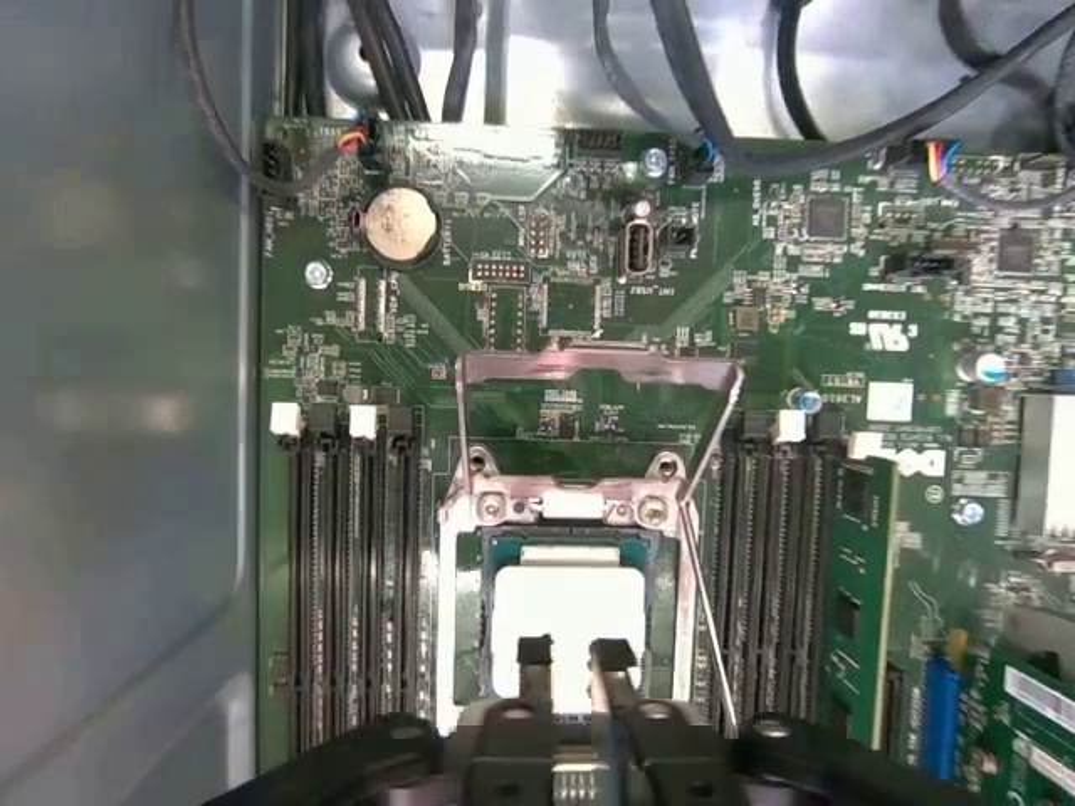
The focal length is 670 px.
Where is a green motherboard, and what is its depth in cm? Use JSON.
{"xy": [509, 309], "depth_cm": 19.3}
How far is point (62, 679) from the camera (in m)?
0.113
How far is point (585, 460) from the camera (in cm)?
19.7
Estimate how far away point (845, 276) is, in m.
0.196
